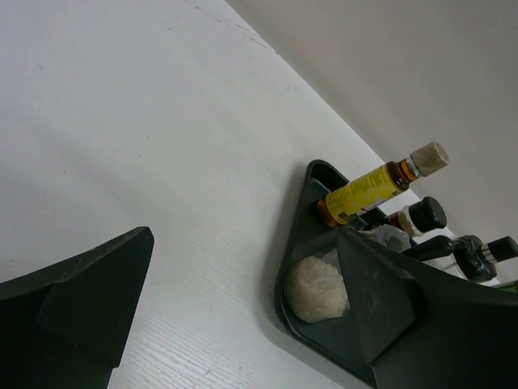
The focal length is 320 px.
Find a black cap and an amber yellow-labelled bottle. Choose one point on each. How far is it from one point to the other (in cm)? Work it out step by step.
Black cap: at (426, 214), depth ~ 35.7 cm
Amber yellow-labelled bottle: at (382, 184), depth ~ 33.8 cm
Offset across the image ~ 6.8 cm
Depth offset = 35.7 - 33.8 = 1.9 cm
Distance = sqrt(offset across the image**2 + depth offset**2) = sqrt(6.8**2 + 1.9**2) = 7.1 cm
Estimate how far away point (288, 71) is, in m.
0.53
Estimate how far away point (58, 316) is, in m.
0.08
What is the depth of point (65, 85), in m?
0.26
